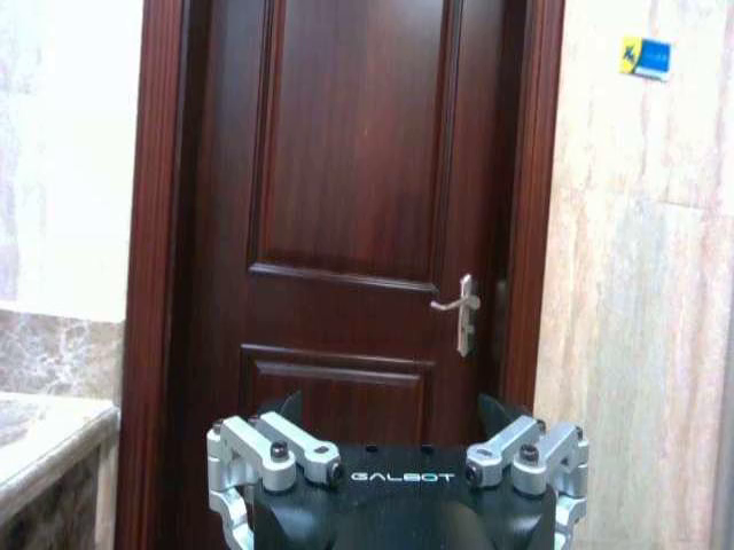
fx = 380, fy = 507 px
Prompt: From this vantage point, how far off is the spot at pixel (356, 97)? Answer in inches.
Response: Roughly 33.5 in.

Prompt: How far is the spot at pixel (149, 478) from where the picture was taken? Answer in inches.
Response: The camera is 27.4 in from the spot at pixel (149, 478).

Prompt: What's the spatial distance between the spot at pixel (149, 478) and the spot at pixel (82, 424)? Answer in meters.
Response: Approximately 0.145 m.

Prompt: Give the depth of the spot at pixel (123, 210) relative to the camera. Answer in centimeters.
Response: Estimated at 70.5 cm.

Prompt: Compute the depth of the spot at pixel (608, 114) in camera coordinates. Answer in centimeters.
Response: It's about 82.4 cm away.

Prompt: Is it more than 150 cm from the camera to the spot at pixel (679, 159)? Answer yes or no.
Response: no

